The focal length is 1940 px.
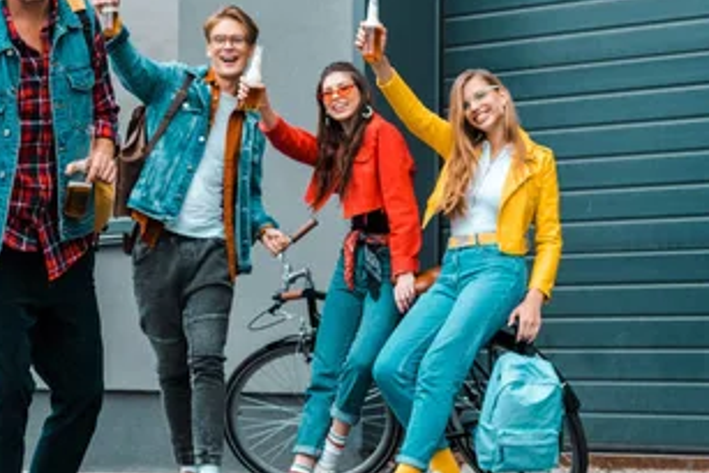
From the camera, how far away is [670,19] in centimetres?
919

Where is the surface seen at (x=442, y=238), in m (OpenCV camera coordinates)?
(0.44, 0.01, 9.78)

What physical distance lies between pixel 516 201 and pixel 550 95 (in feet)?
5.55

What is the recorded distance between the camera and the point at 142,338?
10.5 metres

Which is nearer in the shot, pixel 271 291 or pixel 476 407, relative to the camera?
pixel 476 407

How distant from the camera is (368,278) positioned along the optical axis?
841cm

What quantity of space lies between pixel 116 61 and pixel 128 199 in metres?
0.75

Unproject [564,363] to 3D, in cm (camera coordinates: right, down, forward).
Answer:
(101, 61, 936)

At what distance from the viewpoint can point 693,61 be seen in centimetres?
910

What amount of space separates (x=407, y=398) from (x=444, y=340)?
12.4 inches

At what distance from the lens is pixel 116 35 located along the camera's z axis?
23.6 feet

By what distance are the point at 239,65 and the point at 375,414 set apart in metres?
1.80

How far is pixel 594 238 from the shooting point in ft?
30.6

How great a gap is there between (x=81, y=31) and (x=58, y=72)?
181mm

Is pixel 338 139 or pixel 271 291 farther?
pixel 271 291

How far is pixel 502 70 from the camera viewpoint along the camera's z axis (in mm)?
9710

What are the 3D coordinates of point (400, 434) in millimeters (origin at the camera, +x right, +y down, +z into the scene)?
(212, 908, 8850)

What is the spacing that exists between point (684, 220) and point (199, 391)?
7.92 feet

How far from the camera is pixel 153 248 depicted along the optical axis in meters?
8.38

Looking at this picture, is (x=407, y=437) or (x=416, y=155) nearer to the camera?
(x=407, y=437)

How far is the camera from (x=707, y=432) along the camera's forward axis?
892 centimetres
